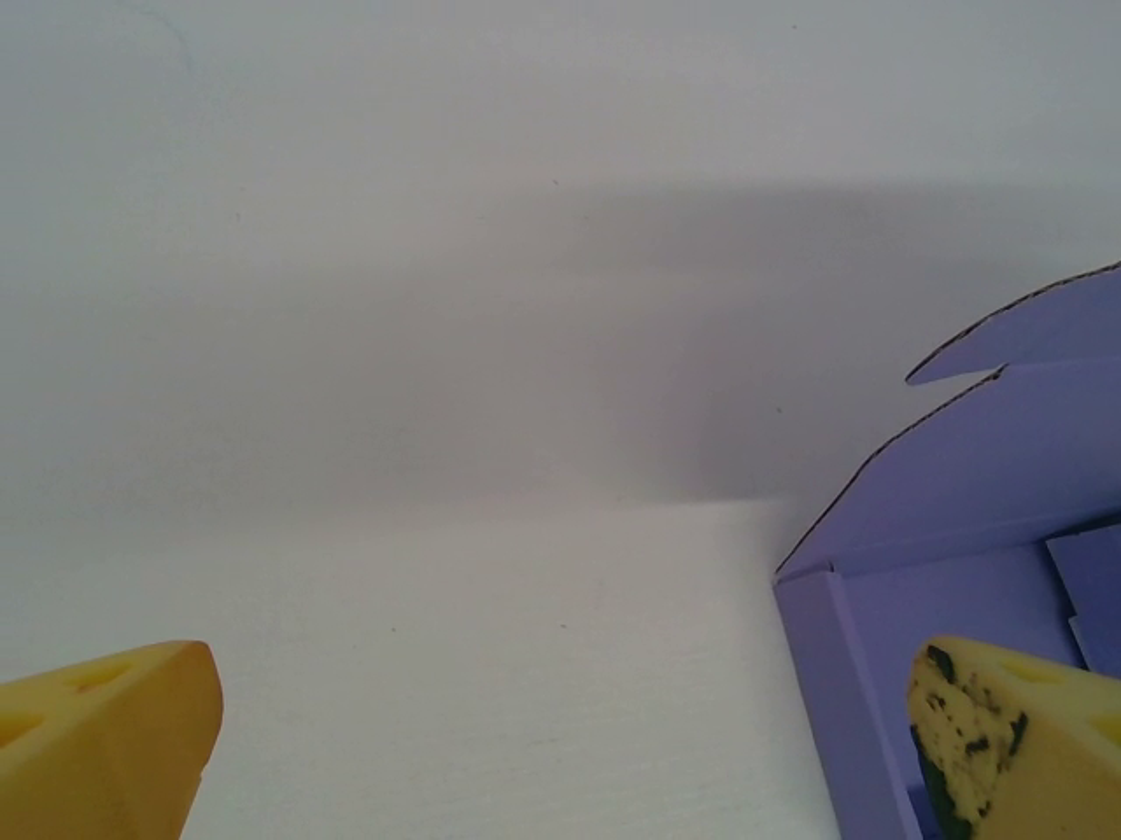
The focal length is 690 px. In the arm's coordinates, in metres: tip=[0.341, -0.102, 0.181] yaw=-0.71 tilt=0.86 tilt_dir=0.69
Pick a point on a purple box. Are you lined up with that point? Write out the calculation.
Purple box: at (974, 529)
Where the gripper would land if it went straight down: (476, 690)
Gap right in the picture ≈ 0.185 m
Gap up in the picture ≈ 0.058 m
Picture right, in the arm's axes = (cos(yaw), sin(yaw)) = (cos(-0.71), sin(-0.71)) = (0.758, -0.652)
Picture up, in the arm's axes = (-sin(yaw), cos(yaw)) = (0.652, 0.758)
Move = gap right · picture right + gap up · picture up = 0.185 · (0.758, -0.652) + 0.058 · (0.652, 0.758) = (0.178, -0.077) m
Target = tip + move = (0.341, -0.102) + (0.178, -0.077) = (0.519, -0.179) m
Distance to move = √(0.178² + (-0.077)²) = 0.194 m
Lined up (within 0.02 m)? 0.194 ≥ 0.02, so no
